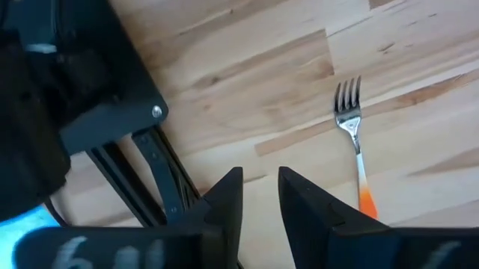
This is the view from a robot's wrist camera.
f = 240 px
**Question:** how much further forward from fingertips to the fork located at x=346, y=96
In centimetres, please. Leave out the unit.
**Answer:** 14.4

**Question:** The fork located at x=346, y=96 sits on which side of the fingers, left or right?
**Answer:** right

